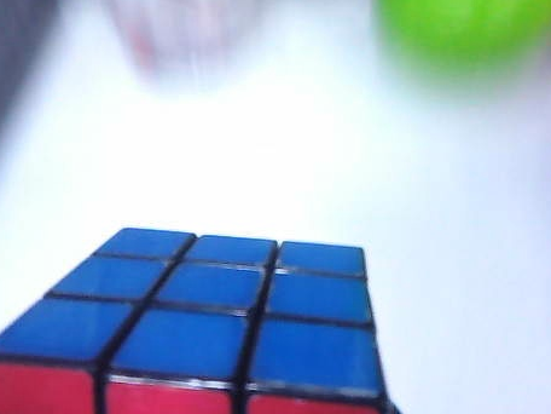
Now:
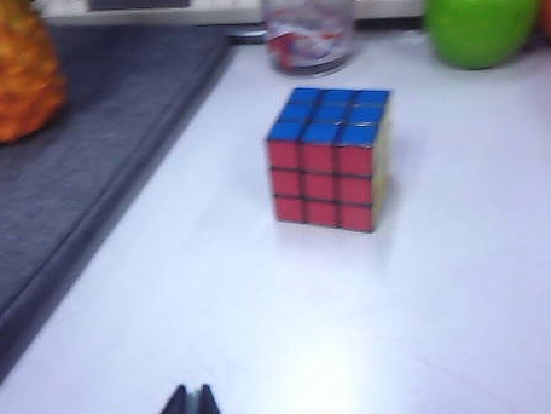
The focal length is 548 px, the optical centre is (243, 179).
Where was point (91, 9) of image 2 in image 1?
out of view
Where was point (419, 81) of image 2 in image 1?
[362, 96]
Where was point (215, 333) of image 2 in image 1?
out of view
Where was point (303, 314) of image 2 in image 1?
out of view
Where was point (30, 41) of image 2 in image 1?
out of view
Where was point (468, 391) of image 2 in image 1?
out of view
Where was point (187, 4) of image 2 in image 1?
out of view
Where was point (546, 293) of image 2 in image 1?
out of view
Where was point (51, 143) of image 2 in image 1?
out of view
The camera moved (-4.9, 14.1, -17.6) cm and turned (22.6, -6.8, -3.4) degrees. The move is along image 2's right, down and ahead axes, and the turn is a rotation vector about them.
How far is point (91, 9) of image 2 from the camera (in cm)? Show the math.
Same point in image 1: out of view, so can't triangulate
Depth by eye: about 57.5 cm
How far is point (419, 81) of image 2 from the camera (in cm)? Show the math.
Same point in image 1: (362, 96)
Lens distortion: small
Without the rotation = (362, 96) rotated by (-22.6, 6.8, 3.4) degrees = (435, 326)
Shift in y = 326 - 81 = 245 px
Pixels from centre = 326 - 179 = 147 px
Depth = (focal length * move down - pixels from centre * move ahead) / shift = (548 * 14.1 - 147 * (-17.6)) / 245 = (7726.8 - (-2587.2)) / 245 = 10314 / 245 = 42.1 cm
